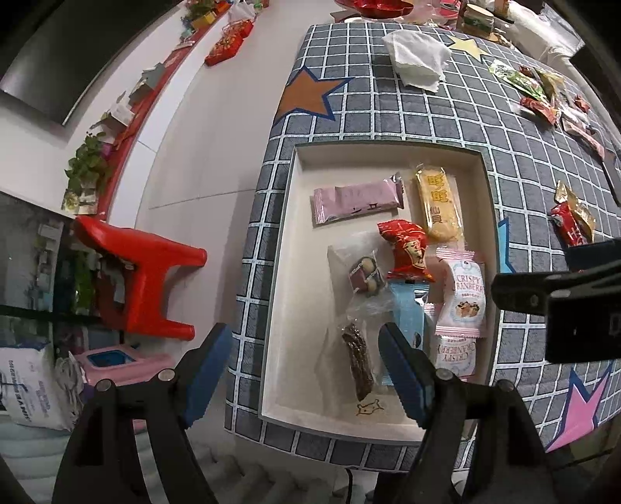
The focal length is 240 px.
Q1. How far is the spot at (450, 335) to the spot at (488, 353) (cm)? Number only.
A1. 4.3

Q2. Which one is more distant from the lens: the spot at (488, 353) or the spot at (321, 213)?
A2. spot at (321, 213)

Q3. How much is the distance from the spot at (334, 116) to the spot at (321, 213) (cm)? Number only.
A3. 14.3

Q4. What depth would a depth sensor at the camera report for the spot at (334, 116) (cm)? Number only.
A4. 26.4

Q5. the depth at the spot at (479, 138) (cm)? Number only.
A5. 20.3

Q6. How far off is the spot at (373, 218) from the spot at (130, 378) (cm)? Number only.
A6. 97.0

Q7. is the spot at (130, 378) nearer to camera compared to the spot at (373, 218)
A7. no

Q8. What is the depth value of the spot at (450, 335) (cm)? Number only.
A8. 16.5

